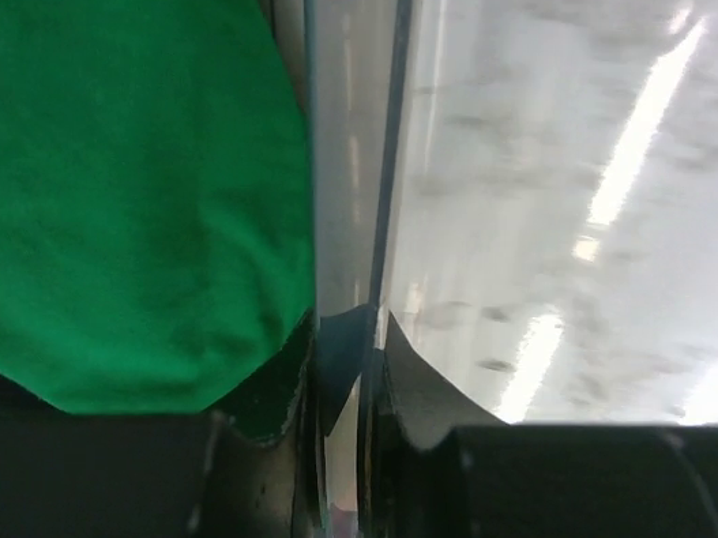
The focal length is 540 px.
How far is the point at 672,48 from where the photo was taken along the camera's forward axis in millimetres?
126

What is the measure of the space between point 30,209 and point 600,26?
0.542 feet

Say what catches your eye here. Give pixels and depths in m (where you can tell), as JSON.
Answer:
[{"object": "green t-shirt", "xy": [89, 157], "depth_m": 0.152}, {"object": "clear plastic bin", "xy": [350, 170]}]

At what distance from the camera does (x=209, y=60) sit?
5.74 inches

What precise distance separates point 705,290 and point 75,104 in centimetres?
19.3

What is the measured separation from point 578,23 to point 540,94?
0.063 ft

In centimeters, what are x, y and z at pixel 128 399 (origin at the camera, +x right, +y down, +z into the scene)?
(-8.1, 4.6, 18.8)

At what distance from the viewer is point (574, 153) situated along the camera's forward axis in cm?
14.8

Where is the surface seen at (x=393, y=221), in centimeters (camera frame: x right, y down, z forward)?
(1.1, -1.6, 17.7)

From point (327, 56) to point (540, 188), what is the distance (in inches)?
2.87

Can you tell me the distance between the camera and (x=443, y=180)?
164mm

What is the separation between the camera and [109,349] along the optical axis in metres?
0.178

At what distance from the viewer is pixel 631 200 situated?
0.151 m

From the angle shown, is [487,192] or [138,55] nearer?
[138,55]

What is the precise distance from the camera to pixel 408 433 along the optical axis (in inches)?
2.60

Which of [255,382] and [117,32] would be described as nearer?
[255,382]

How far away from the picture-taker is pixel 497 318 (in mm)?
190

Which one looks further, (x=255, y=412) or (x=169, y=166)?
(x=169, y=166)
